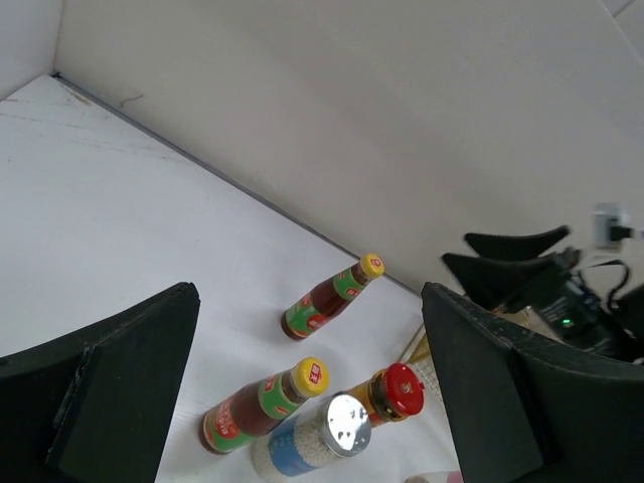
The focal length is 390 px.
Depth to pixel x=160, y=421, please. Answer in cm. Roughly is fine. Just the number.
11
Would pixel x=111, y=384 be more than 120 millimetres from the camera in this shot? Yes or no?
No.
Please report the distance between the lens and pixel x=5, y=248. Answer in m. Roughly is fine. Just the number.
0.42
